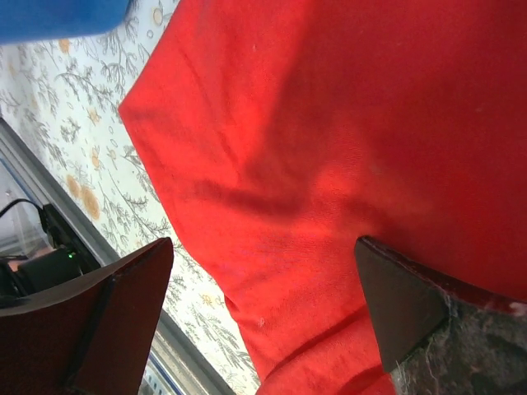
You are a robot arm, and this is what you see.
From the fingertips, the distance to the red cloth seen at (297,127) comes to 0.054 meters.
